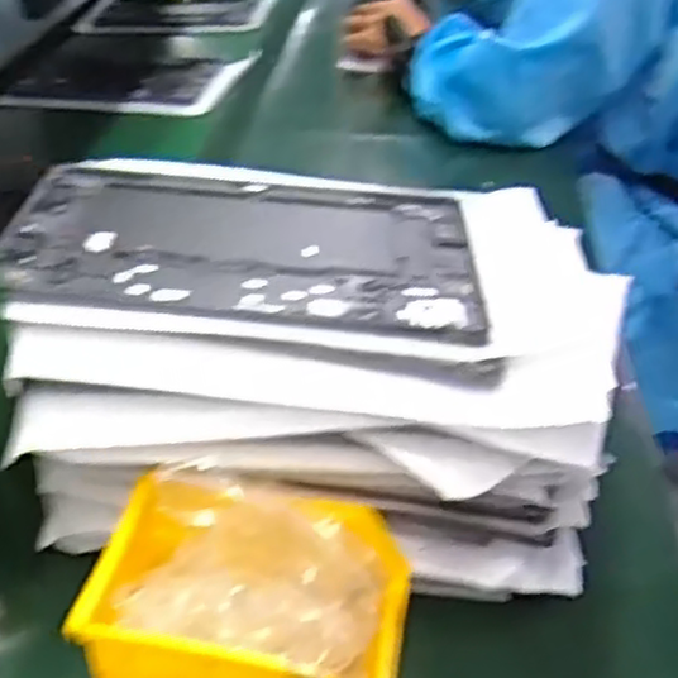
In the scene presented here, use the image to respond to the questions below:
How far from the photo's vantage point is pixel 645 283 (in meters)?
1.149

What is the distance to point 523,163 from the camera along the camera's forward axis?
1108 millimetres

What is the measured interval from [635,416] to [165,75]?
0.852 metres

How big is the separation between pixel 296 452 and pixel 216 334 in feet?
0.230

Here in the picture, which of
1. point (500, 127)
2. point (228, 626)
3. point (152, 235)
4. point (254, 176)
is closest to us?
point (228, 626)

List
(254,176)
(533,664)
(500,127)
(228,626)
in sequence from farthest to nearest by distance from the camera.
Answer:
(500,127) → (254,176) → (533,664) → (228,626)

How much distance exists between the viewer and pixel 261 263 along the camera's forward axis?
51.1 cm

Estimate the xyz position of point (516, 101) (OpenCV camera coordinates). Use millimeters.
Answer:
(176, -238, 1009)

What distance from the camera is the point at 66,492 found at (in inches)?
19.04

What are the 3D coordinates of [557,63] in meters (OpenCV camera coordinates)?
(0.209, -0.266, 0.983)

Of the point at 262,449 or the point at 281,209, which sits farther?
the point at 281,209

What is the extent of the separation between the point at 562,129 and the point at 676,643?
69.8 centimetres

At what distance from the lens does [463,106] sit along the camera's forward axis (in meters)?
1.057

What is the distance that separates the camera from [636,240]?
1.131 m

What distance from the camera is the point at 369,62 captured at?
49.23 inches

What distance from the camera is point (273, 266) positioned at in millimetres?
509

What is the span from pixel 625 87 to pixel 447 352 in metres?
0.709

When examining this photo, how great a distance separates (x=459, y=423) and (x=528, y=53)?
2.109ft

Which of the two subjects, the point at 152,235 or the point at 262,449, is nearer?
the point at 262,449

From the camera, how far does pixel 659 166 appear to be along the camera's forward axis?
3.651 ft

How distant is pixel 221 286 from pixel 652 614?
0.276 meters

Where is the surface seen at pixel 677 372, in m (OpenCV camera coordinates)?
(0.407, 0.045, 1.201)

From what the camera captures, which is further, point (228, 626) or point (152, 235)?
point (152, 235)
